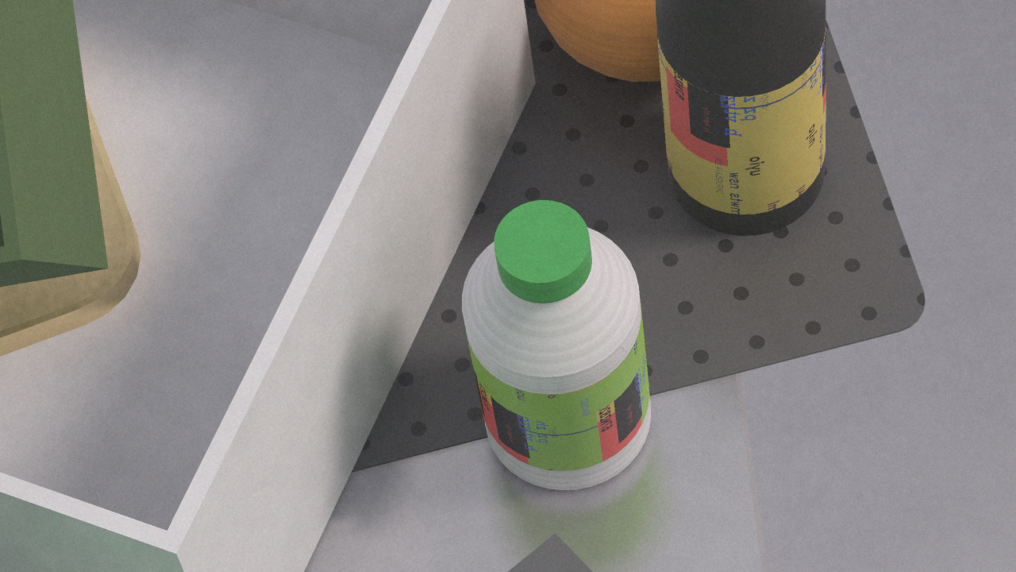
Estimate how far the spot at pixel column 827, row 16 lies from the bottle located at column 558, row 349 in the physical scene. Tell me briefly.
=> About 1247 mm.
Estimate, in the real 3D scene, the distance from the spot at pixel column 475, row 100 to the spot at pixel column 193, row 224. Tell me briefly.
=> Looks like 119 mm.
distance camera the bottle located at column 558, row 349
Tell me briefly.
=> Around 985 mm.
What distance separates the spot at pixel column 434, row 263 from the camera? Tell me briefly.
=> 1091 mm from the camera.
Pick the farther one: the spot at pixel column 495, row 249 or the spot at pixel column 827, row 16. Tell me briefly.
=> The spot at pixel column 827, row 16, by depth.
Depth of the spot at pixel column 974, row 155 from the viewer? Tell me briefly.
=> Roughly 2129 mm.
